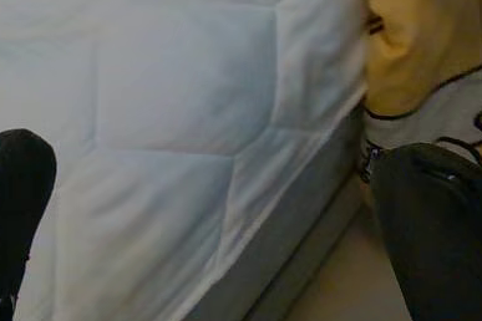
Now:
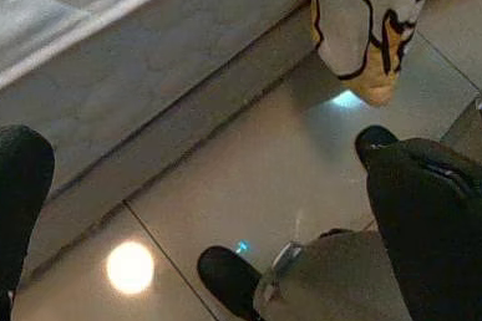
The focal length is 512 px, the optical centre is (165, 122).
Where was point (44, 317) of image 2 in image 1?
out of view
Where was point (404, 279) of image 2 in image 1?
on the gripper
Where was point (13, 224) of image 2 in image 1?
on the gripper
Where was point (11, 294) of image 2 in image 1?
on the gripper
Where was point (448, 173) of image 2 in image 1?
on the gripper
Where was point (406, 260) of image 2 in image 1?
on the gripper
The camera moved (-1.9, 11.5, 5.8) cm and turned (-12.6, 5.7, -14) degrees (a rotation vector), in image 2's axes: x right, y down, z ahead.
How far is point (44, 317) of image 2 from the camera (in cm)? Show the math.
Match in image 1: out of view, so can't triangulate
Estimated depth ≈ 69.7 cm
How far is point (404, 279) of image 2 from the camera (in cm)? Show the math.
Match in image 1: it moves with the camera, so can't triangulate
Estimated depth ≈ 8.6 cm
